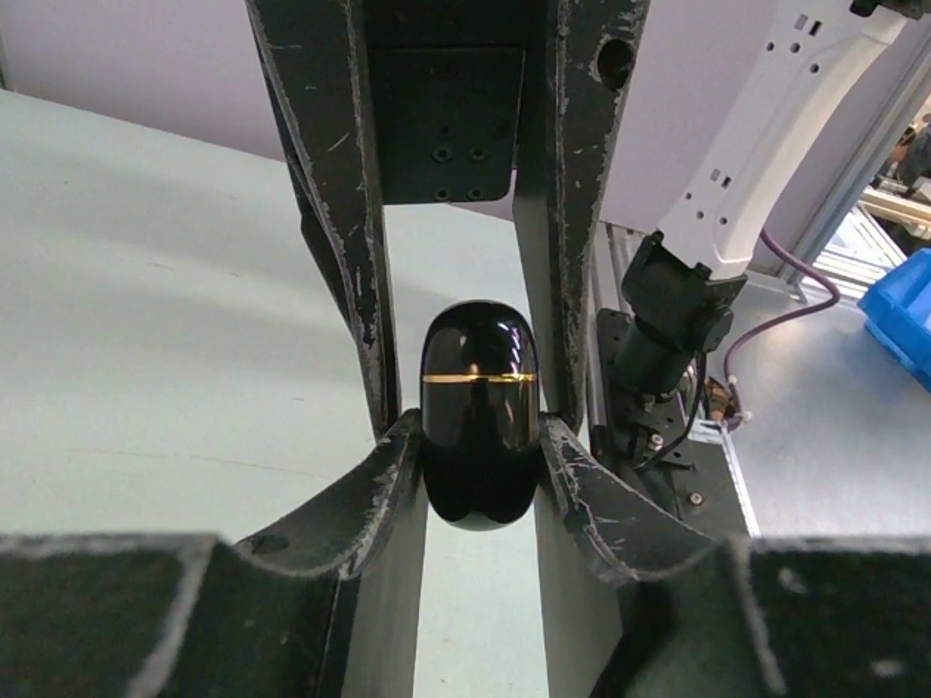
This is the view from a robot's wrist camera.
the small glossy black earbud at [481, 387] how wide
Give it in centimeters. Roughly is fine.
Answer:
2 cm.
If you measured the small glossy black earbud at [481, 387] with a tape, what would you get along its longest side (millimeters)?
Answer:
42 mm.
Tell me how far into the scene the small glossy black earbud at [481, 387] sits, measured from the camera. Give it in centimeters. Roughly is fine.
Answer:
11 cm.
